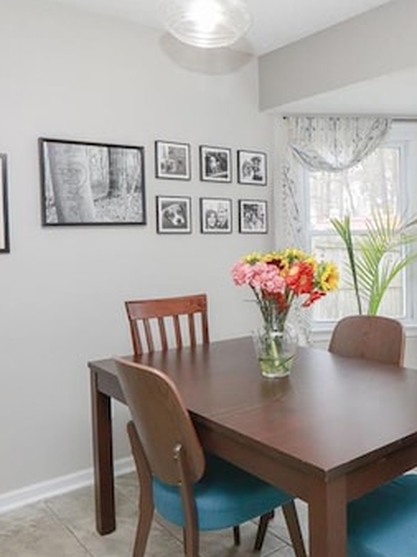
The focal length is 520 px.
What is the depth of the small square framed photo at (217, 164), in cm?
347.7
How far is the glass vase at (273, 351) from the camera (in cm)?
206.8
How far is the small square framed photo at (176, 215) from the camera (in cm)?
326.8
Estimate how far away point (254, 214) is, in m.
3.681
